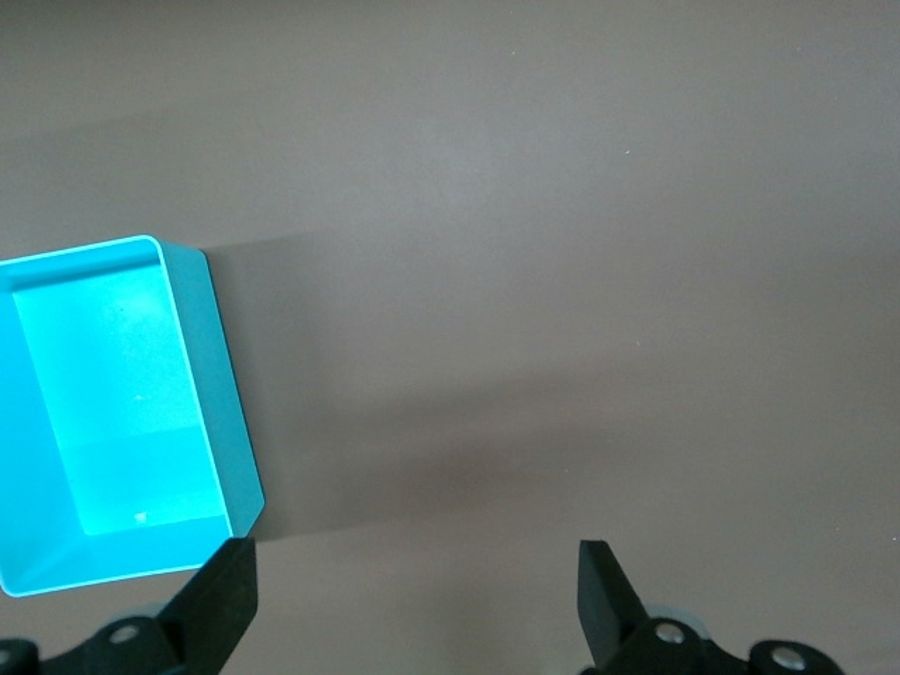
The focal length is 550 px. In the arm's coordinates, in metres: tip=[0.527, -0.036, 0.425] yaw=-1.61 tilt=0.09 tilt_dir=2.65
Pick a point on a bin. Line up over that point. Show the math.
Bin: at (211, 381)
Going straight down, the gripper lands at: (461, 333)
Error right in the image ≈ -0.242 m
Error up in the image ≈ -0.034 m
Image right, in the arm's axes = (cos(yaw), sin(yaw)) = (cos(-1.61), sin(-1.61)) = (-0.039, -0.999)
Image up, in the arm's axes = (-sin(yaw), cos(yaw)) = (0.999, -0.039)
Move = error right * image right + error up * image up = -0.242 * (-0.039, -0.999) + (-0.034) * (0.999, -0.039) = (-0.025, 0.243) m
New position = tip + move = (0.527, -0.036) + (-0.025, 0.243) = (0.502, 0.207) m
Length of the move = sqrt((-0.025)^2 + 0.243^2) = 0.244 m
Lined up to begin with (within 0.02 m)? 0.244 >= 0.02, so no
